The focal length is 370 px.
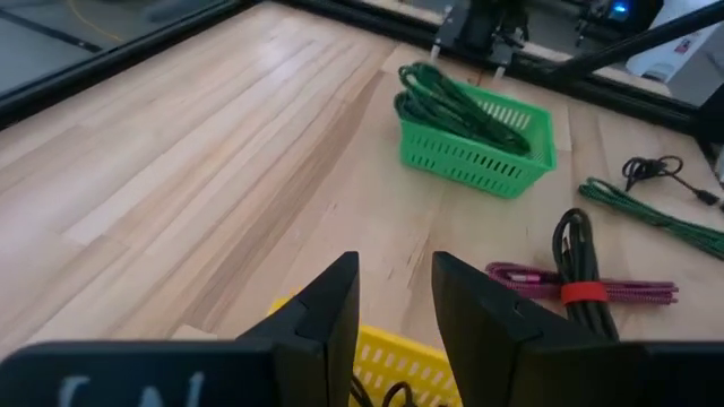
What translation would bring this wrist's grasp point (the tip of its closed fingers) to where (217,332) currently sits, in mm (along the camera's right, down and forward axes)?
(-106, 63, 127)

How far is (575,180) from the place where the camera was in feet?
1.379

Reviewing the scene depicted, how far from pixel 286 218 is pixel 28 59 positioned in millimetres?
2330

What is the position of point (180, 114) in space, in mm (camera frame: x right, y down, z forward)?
(-193, -97, 380)

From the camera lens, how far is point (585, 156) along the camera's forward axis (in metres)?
0.459

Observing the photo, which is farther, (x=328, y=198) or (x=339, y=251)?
(x=328, y=198)

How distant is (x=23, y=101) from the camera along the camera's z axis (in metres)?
0.334

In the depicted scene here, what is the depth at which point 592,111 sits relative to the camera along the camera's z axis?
21.71 inches

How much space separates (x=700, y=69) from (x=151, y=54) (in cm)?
387.5

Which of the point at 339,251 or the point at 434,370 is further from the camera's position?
the point at 339,251

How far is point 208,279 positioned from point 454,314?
0.221m

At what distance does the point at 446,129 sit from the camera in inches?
13.56

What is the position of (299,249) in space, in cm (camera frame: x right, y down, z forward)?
(-5.2, 3.4, 29.2)

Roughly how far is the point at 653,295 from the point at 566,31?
3.954 metres

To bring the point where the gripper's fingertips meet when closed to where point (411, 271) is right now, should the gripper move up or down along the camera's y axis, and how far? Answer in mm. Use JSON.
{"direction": "down", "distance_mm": 33}

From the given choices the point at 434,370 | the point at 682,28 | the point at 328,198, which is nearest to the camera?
the point at 434,370

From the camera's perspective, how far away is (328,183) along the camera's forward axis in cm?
34.8

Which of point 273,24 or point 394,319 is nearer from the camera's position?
point 394,319

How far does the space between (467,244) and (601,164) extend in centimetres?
25.6

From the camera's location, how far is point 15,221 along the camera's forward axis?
26.7 centimetres

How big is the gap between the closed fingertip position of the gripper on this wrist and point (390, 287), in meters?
0.178

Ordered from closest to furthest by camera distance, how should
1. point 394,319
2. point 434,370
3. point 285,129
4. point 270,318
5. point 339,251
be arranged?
point 270,318
point 434,370
point 394,319
point 339,251
point 285,129

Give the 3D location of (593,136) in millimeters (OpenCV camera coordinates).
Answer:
(314, -98, 500)

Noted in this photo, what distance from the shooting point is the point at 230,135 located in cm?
37.2

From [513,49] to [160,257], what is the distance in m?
0.583

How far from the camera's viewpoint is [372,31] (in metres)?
0.612

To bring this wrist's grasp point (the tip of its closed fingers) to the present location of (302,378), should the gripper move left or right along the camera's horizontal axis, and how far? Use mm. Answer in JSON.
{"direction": "left", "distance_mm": 18}
